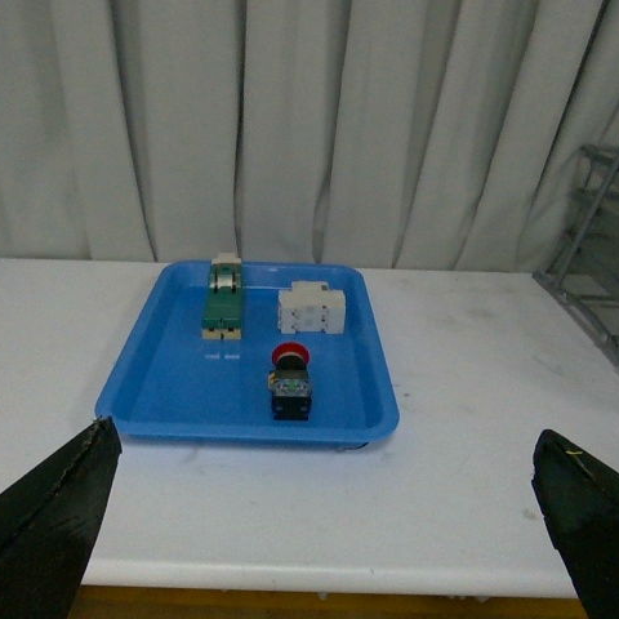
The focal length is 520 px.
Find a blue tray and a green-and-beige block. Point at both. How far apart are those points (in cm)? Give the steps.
Blue tray: at (177, 393), depth ≈ 50.9 cm
Green-and-beige block: at (225, 303), depth ≈ 60.4 cm
Offset in the image plane ≈ 9.9 cm
Depth offset = 60.4 - 50.9 = 9.5 cm
Distance = sqrt(offset in the image plane^2 + depth offset^2) = sqrt(9.9^2 + 9.5^2) = 13.7 cm
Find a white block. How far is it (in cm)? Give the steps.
Location: (311, 310)
Edges: (279, 307), (344, 307)
Span in pixels = 344 - 279 = 65 px
Actual span ≈ 7.5 cm
Distance from the camera = focal length * actual span / span in pixels = 520 * 7.5 / 65 = 60.0 cm
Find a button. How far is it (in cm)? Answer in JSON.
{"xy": [290, 378], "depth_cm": 47.8}
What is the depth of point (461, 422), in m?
0.483
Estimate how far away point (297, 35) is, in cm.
59.2
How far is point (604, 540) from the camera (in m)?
0.080
